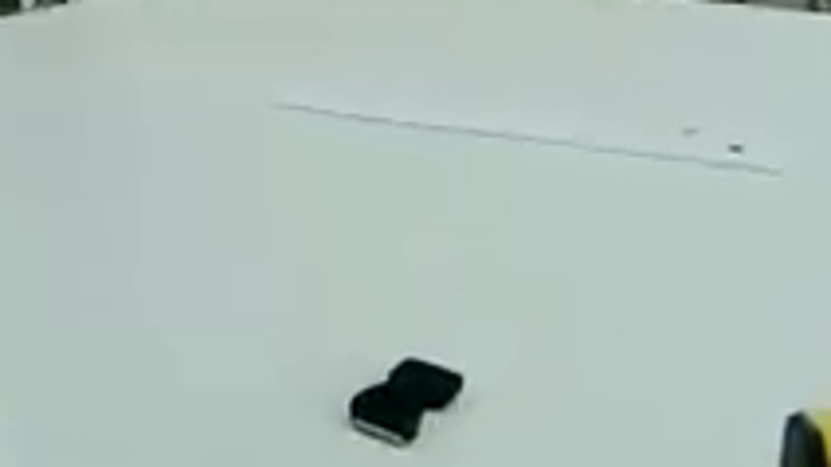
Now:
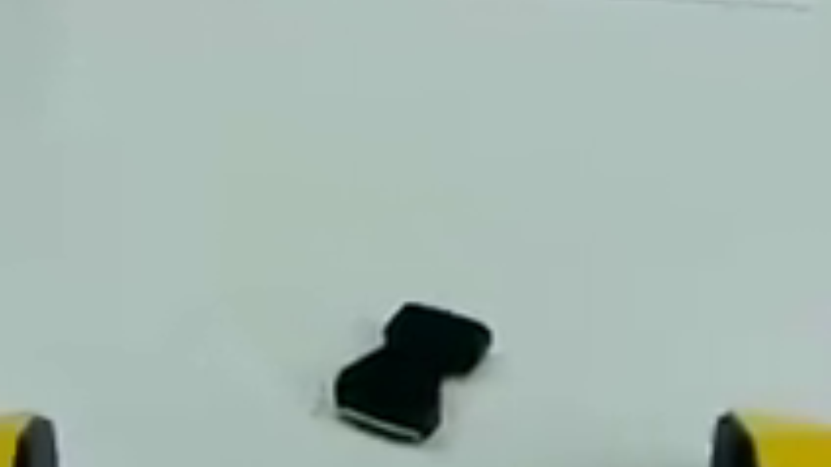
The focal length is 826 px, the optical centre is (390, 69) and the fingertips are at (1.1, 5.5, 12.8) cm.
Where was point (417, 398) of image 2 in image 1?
[406, 416]
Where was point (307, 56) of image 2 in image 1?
[351, 183]
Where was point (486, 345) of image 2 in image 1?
[459, 389]
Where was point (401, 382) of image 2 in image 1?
[396, 406]
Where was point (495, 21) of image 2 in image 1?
[511, 169]
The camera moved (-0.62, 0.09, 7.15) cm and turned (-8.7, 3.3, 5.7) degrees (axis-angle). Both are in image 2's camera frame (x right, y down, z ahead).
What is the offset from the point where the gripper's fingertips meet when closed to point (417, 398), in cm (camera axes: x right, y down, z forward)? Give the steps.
Same point in image 1: (406, 416)
Lens distortion: too large to triangulate
Depth ≈ 14.1 cm
Right of the camera ≈ 0.5 cm
Down from the camera ≈ 6.0 cm
Offset = (right, down, depth) - fingertips = (0.5, 6.0, 14.1) - (1.1, 5.5, 12.8) = (-0.6, 0.5, 1.3) cm
Would the fingertips close on that exact spot? maybe
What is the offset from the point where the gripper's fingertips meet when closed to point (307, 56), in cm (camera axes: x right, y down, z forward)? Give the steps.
Same point in image 1: (351, 183)
Lens distortion: small
Corrected for the turn = (351, 183) rotated by (8.7, -3.3, -5.7) degrees = (309, 63)
Shift in y = 63 - 56 = 7 px, too small to triangulate
Depth ≈ 32.2 cm
Right of the camera = (x - centre x) · depth / focal length = (307 - 390) · 32.2 / 826 = -3.2 cm
Down from the camera = (y - centre y) · depth / focal length = (56 - 69) · 32.2 / 826 = -0.5 cm
Offset = (right, down, depth) - fingertips = (-3.2, -0.5, 32.2) - (1.1, 5.5, 12.8) = (-4.3, -6.0, 19.4) cm
Would the fingertips close on that exact spot? no
